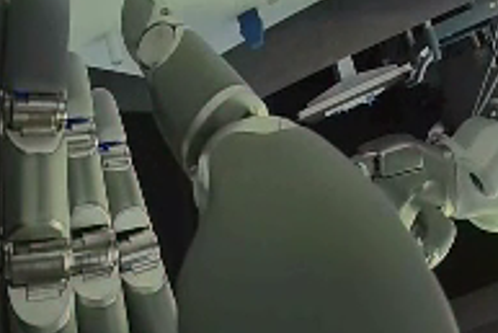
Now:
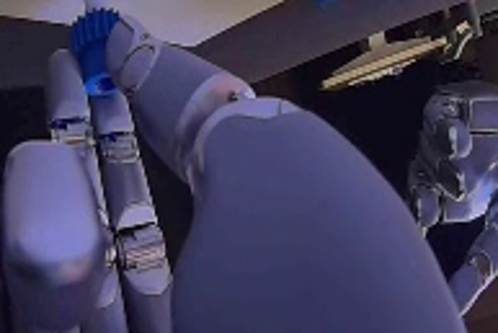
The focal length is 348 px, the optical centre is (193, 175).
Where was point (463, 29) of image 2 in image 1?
[425, 54]
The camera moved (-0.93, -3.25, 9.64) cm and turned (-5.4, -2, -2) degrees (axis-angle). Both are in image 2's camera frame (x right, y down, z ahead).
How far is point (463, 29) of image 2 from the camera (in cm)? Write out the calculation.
Same point in image 1: (425, 54)
Lens distortion: too large to triangulate
Estimated depth ~ 103.0 cm
